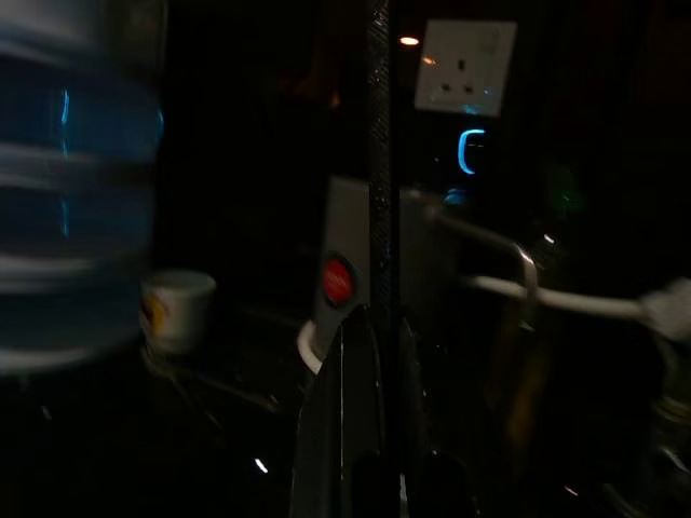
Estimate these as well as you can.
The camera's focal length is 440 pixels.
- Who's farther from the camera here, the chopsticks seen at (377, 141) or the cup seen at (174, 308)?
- The cup
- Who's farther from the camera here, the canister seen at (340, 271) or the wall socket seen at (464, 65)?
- The wall socket
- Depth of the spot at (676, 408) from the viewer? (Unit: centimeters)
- 31.0 cm
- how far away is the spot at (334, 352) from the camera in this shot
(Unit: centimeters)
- 8.4 cm
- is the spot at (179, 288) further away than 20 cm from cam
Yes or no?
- Yes
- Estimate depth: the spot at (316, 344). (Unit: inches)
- 14.6 in
